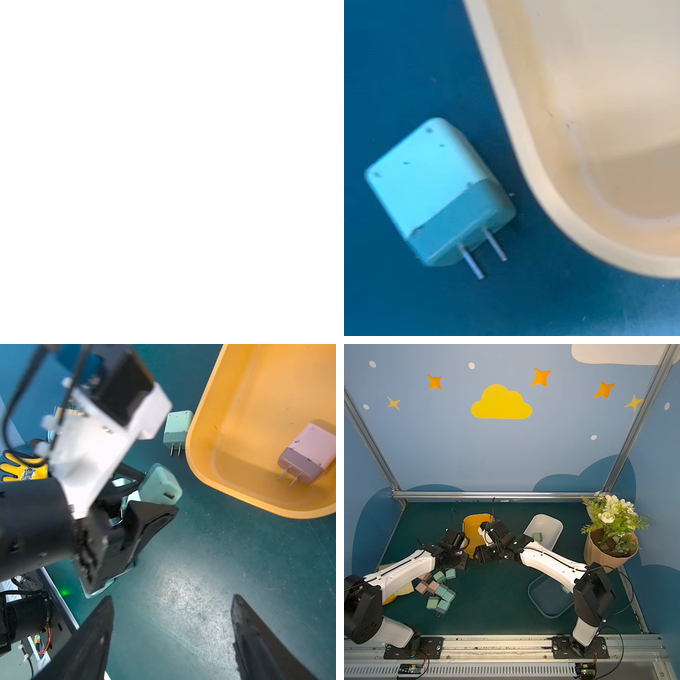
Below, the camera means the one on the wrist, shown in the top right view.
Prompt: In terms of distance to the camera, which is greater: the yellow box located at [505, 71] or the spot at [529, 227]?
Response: spot at [529, 227]

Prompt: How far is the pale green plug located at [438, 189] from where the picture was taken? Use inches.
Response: 6.0

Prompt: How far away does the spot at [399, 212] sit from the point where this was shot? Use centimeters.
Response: 15.6

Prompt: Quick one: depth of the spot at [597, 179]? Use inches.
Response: 6.1

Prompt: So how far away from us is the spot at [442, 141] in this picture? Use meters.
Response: 0.156

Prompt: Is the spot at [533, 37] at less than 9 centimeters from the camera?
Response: no

